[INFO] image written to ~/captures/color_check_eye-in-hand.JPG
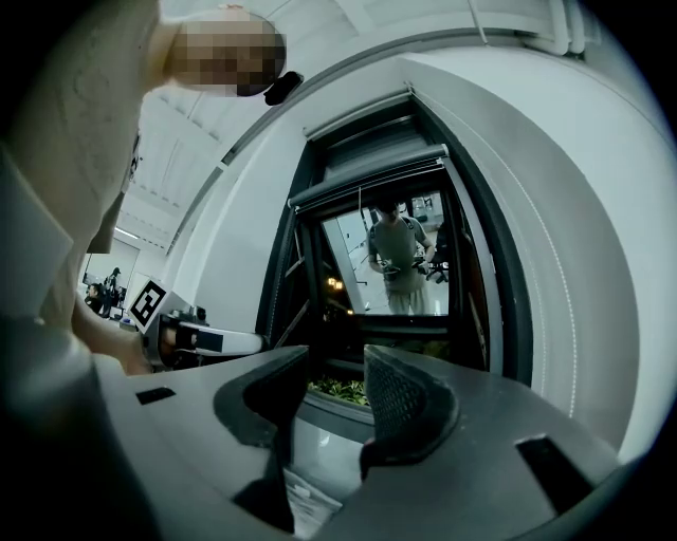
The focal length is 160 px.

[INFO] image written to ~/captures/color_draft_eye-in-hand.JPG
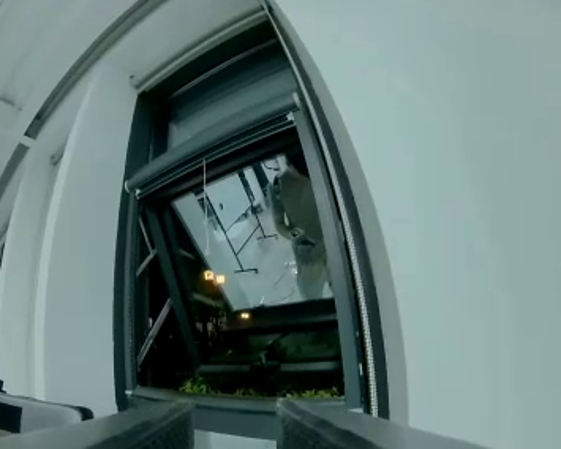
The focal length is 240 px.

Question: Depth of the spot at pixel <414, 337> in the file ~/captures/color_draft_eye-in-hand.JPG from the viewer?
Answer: 19.7 centimeters.

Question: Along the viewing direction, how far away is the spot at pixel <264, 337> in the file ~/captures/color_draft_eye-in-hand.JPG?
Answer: 114.2 centimeters.

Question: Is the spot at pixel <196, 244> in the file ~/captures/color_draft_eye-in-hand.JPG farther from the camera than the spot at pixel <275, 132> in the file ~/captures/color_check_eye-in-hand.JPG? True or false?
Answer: True.

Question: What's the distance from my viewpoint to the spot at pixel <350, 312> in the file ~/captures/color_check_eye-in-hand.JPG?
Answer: 114.8 centimeters.

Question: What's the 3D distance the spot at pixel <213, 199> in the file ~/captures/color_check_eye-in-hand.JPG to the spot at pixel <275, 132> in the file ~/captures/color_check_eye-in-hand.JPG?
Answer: 98.9 centimeters.

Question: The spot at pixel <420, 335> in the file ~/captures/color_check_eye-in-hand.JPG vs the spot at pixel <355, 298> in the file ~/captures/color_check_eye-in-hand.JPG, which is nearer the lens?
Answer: The spot at pixel <420, 335> in the file ~/captures/color_check_eye-in-hand.JPG.

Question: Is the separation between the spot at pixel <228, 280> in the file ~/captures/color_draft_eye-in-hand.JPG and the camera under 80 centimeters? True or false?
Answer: False.

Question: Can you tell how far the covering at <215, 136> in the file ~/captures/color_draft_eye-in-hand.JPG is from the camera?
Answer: 78.8 centimeters.

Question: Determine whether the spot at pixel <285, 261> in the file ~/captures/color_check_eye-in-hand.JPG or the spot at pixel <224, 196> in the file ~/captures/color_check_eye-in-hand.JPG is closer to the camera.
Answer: The spot at pixel <285, 261> in the file ~/captures/color_check_eye-in-hand.JPG.

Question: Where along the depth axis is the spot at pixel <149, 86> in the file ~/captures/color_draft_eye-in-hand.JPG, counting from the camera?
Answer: 118.3 centimeters.

